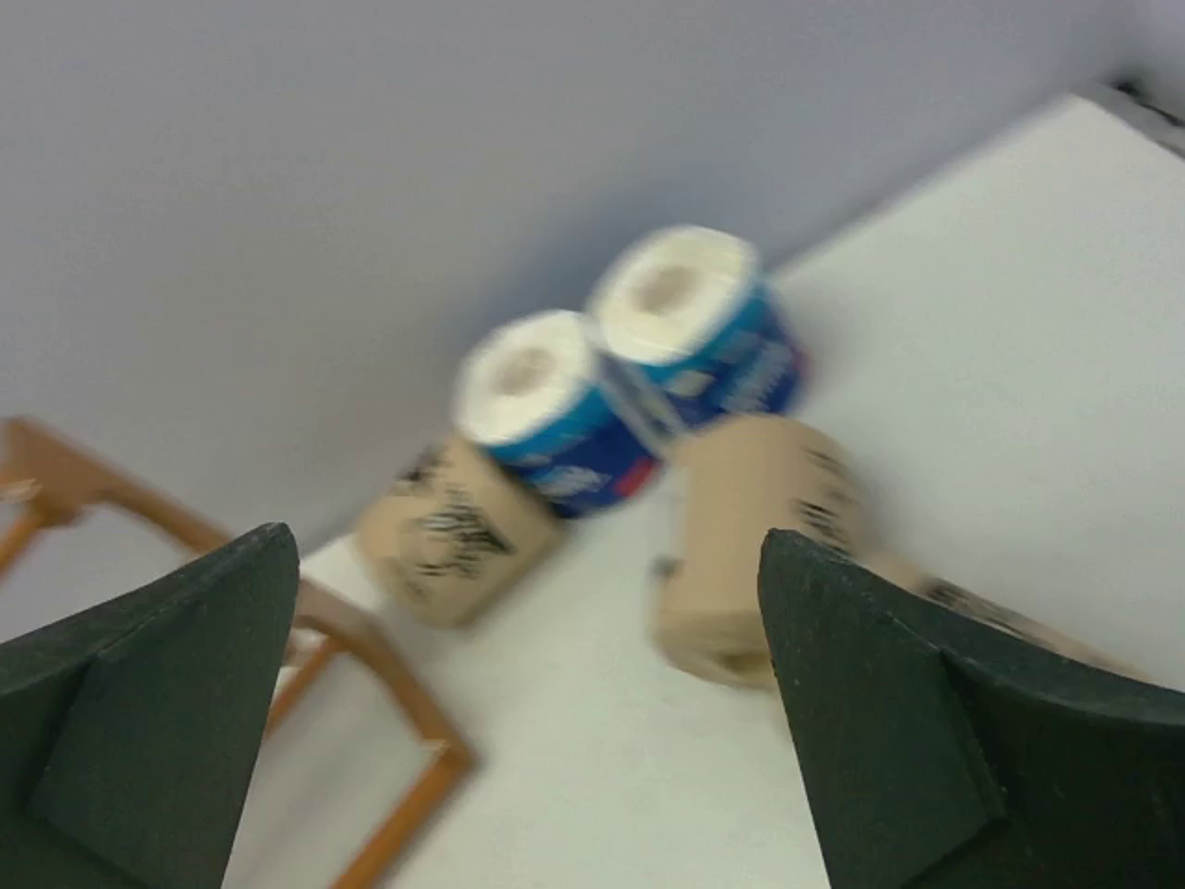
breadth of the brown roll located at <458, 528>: 11 centimeters.
